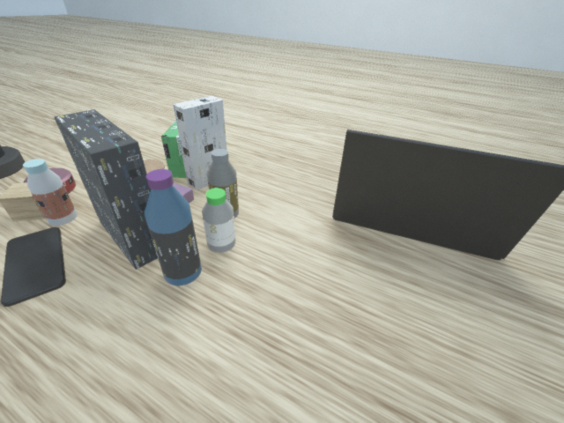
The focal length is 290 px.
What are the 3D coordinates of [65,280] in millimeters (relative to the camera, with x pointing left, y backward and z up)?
(328, -439, -105)

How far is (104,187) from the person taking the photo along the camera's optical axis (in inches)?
14.61

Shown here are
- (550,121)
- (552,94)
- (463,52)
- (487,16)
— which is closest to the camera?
(550,121)

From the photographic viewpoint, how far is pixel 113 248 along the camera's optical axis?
0.500 metres

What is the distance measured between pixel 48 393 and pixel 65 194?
1.130 ft

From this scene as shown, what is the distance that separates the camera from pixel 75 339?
37.1cm

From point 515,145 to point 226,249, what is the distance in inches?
39.03

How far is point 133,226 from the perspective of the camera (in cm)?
42.6

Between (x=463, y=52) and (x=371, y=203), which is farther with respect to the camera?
(x=463, y=52)

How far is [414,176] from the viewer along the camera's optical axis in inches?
18.21

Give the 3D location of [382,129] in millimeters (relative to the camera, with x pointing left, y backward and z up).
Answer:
(-347, -1005, 286)

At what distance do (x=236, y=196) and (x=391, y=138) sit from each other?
293mm

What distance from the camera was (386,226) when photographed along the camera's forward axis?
1.805 ft

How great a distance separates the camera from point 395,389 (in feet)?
1.108

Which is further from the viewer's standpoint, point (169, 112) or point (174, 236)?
point (169, 112)

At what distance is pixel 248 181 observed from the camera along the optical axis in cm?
69.3

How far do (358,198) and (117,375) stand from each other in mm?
439
